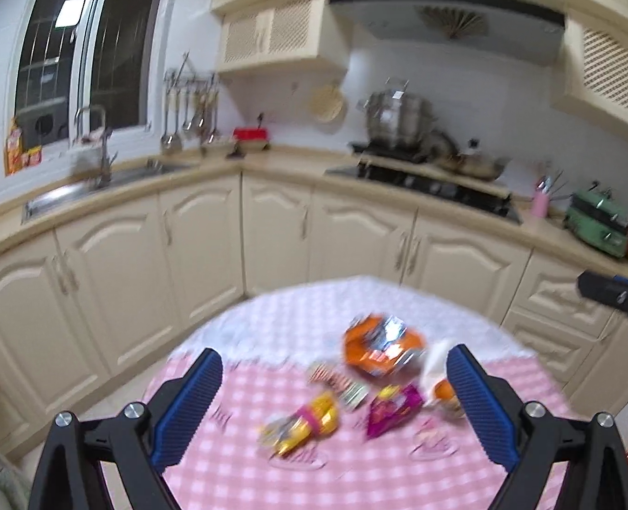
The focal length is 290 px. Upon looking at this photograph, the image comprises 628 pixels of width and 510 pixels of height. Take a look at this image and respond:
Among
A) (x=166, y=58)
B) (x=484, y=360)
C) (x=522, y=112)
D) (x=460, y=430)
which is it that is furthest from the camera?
(x=166, y=58)

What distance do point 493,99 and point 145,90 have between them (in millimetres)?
1822

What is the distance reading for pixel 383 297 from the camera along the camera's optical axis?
497mm

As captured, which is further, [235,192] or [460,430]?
[235,192]

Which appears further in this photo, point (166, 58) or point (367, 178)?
point (166, 58)

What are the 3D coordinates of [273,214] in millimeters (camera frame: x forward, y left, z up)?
(1240, 179, 176)

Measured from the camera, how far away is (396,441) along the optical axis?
0.816ft

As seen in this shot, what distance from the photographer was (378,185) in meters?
0.953

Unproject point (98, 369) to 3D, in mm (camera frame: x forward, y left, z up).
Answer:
(847, 884, -440)

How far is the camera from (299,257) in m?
1.238

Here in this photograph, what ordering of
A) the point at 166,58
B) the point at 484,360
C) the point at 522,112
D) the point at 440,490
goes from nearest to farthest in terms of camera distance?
the point at 440,490 → the point at 484,360 → the point at 522,112 → the point at 166,58

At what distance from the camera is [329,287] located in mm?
515

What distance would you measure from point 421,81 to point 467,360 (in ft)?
4.899

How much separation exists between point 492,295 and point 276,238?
35.84 inches

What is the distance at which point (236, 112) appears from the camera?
5.752 ft

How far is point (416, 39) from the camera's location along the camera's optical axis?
1088 mm

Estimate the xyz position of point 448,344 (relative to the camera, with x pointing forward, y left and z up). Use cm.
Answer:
(32.8, -17.3, -11.5)

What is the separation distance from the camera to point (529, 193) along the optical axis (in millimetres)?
1059

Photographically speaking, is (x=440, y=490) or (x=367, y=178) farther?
(x=367, y=178)

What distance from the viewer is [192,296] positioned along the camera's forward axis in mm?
1232

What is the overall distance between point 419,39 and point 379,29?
210 millimetres

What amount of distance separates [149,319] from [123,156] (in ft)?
2.887

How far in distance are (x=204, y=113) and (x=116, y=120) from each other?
569mm
